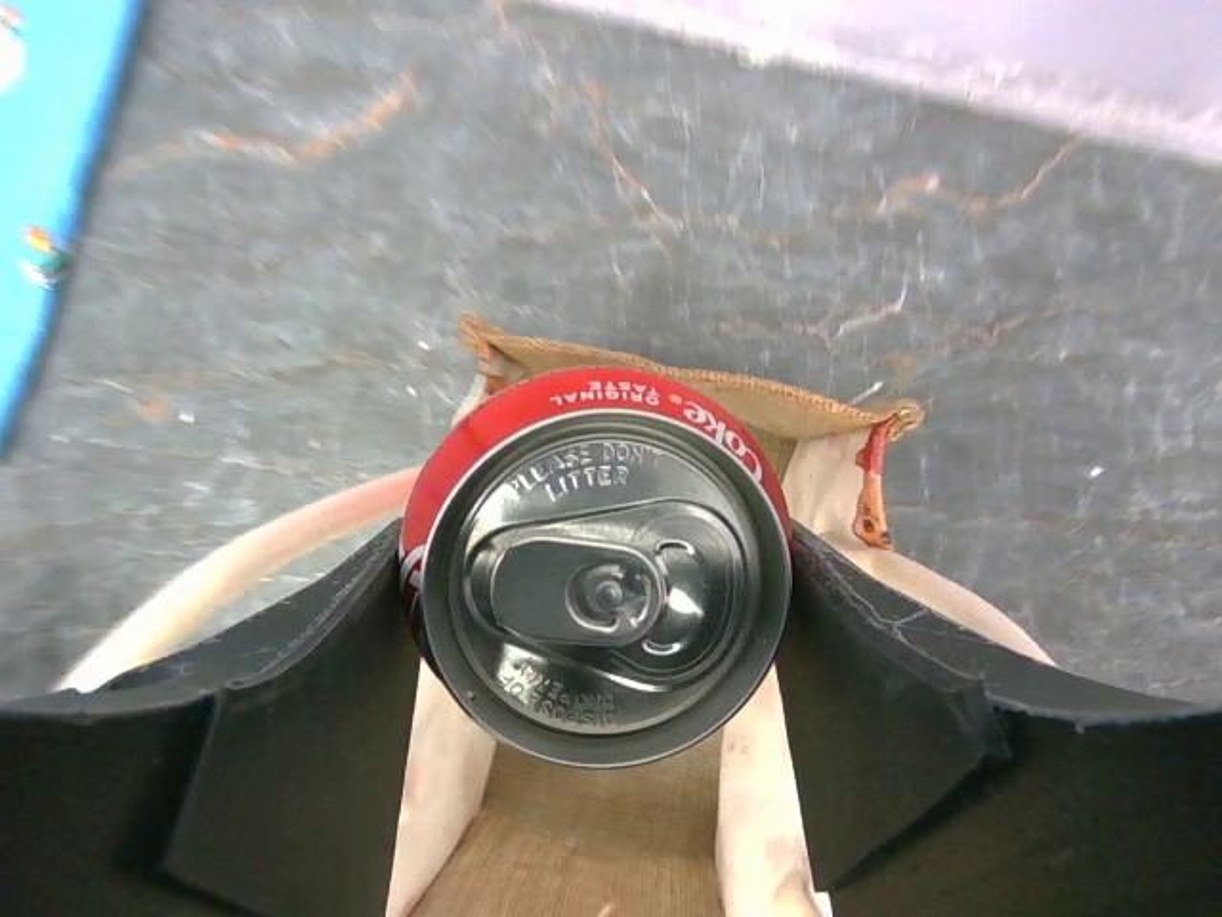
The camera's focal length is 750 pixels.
**What's the minimum gripper opening that fits around the red cola can at pixel (596, 539)?
1) 4.1 cm 2) 6.1 cm**
2) 6.1 cm

